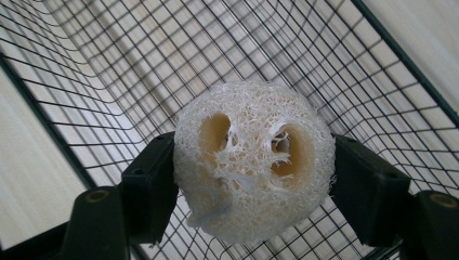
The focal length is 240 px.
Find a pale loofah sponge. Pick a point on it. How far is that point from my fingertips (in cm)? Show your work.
Where the fingertips would meet: pixel (247, 148), depth ≈ 11.2 cm
Pale loofah sponge: pixel (253, 152), depth ≈ 7.9 cm
Ahead = object depth - fingertip depth = 7.9 - 11.2 = -3.3 cm
Right of the fingertips ≈ 0.0 cm
Down from the fingertips ≈ -0.1 cm
Total distance = sqrt(ahead^2 + right^2 + down^2) = sqrt((-3.3)^2 + 0.0^2 + (-0.1)^2) = 3.3 cm
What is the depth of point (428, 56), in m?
0.174
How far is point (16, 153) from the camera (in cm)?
18.9
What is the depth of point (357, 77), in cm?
17.6
